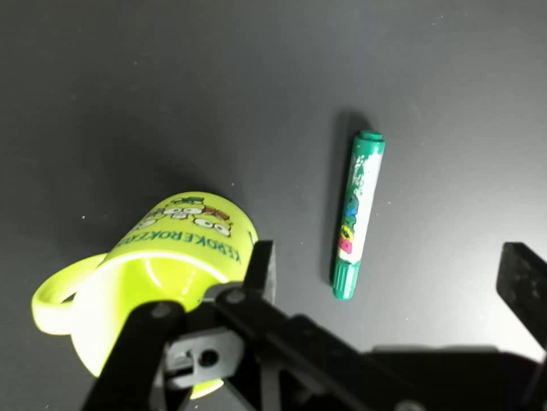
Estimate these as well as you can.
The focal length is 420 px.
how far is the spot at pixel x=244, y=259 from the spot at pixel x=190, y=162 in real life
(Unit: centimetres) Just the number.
8.4

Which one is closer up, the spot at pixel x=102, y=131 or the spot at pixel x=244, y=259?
spot at pixel x=244, y=259

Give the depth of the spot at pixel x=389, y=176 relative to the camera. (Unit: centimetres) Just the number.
27.9

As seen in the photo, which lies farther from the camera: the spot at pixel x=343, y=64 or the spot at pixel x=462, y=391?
spot at pixel x=343, y=64

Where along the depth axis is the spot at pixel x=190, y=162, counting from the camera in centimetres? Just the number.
28.2

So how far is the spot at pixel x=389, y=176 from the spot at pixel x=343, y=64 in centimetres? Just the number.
8.0

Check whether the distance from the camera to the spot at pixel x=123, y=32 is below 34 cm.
Yes.

